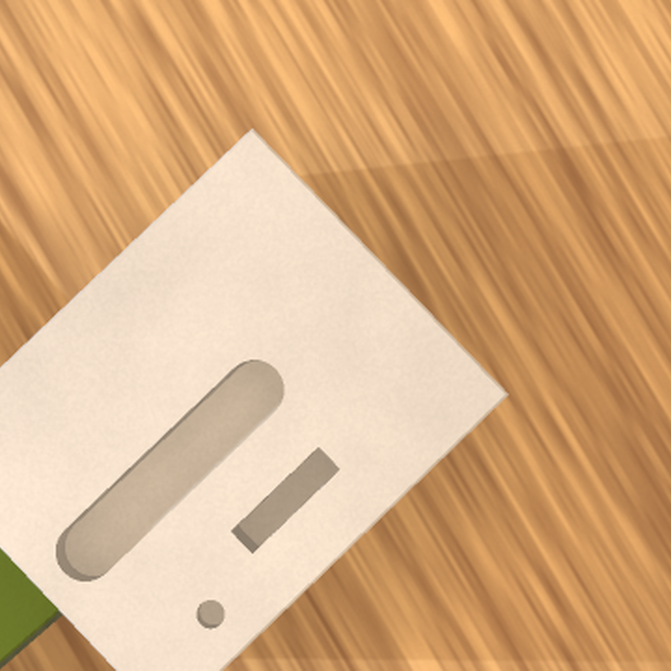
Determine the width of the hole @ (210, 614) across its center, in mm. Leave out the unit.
5
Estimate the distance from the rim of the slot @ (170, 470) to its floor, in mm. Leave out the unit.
7
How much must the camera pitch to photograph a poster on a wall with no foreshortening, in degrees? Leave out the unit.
86
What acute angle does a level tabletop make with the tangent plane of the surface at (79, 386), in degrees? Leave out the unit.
0
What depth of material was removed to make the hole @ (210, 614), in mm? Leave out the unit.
4
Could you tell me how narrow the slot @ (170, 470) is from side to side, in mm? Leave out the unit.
11
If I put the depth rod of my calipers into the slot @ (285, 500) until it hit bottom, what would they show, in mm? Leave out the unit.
11
